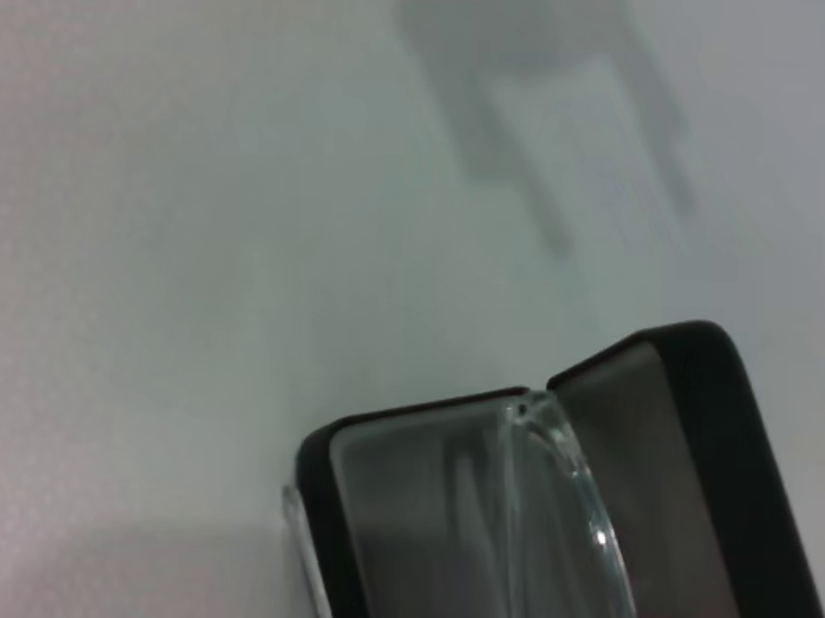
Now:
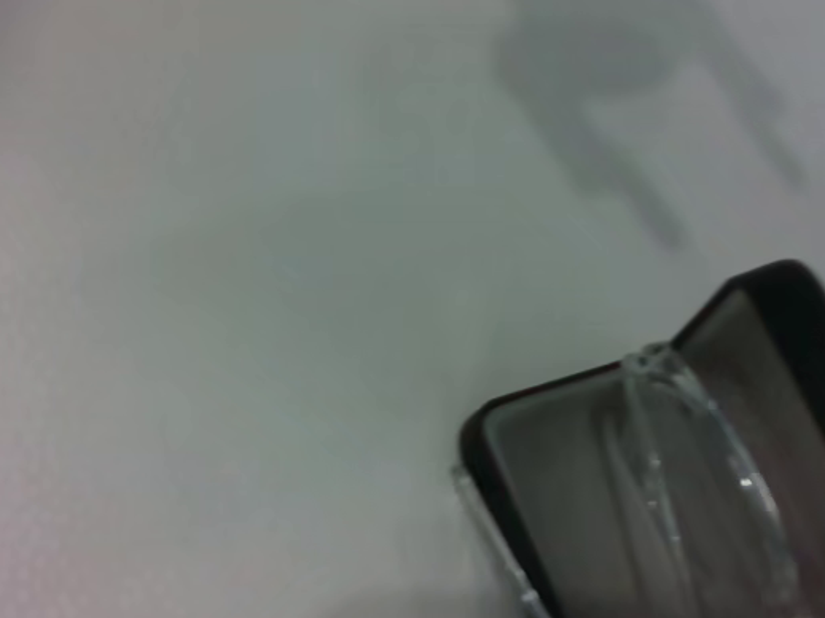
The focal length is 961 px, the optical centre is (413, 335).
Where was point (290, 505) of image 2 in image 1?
[77, 515]
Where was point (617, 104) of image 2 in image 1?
[519, 92]
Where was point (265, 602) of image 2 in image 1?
out of view
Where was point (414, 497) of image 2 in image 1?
[234, 517]
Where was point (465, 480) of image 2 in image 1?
[296, 507]
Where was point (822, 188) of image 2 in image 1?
[708, 221]
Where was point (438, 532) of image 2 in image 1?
[257, 561]
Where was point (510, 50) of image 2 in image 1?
[414, 7]
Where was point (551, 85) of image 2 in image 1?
[454, 57]
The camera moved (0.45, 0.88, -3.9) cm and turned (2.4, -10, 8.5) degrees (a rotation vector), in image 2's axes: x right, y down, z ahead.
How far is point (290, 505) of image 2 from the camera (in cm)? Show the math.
Same point in image 1: (77, 515)
Lens distortion: small
Without the rotation = (77, 515) rotated by (-2.4, 10, -8.5) degrees = (285, 583)
Disparity in y = 583 - 505 = 78 px
Pixels from centre = 583 - 335 = 248 px
Depth = (focal length · move down - pixels from centre · move ahead) / disparity = (961 · 0.88 - 248 · (-3.9)) / 78 = (845.68 - (-967.2)) / 78 = 1812.88 / 78 = 23.2 cm
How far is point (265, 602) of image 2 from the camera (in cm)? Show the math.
Same point in image 1: out of view, so can't triangulate
Depth by eye ≈ 22.5 cm
